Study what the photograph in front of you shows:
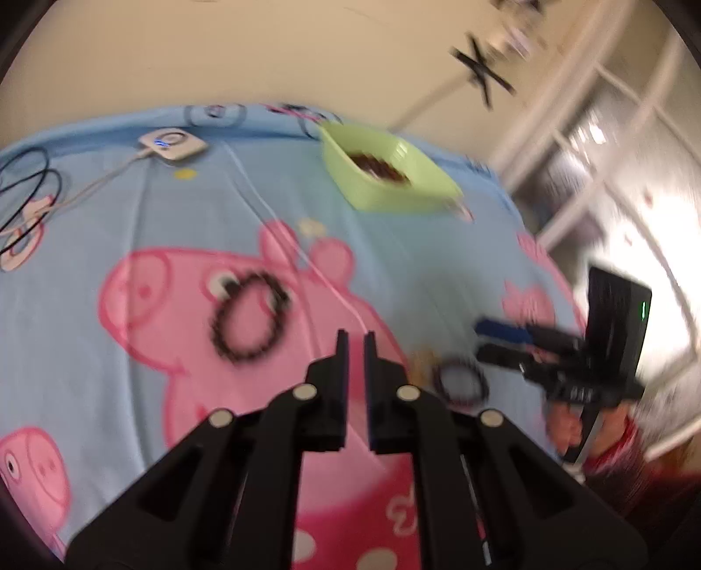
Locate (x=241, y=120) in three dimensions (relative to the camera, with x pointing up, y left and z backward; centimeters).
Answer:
(21.0, 14.8, -29.0)

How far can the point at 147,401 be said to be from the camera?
4.38 inches

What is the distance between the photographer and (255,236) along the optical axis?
219mm

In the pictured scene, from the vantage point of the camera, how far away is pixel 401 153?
15.89 inches

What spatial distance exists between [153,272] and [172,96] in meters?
0.268

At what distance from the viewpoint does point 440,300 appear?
0.847 feet

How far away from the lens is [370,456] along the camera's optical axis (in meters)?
0.145

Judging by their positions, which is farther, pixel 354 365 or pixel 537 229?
pixel 537 229

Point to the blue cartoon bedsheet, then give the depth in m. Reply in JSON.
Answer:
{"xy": [132, 211], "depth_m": 0.179}

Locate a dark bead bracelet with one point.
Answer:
[250,318]

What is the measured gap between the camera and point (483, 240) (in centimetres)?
39.2

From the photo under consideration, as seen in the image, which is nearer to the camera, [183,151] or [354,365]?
[354,365]

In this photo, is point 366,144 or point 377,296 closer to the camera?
point 377,296

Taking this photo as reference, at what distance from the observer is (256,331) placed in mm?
171

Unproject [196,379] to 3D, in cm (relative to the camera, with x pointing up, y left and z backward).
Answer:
(-5.9, 9.4, -13.5)

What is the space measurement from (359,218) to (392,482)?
25.0 centimetres

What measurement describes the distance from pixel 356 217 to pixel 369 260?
0.207 feet

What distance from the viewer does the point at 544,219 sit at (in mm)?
606

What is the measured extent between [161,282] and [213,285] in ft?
0.134
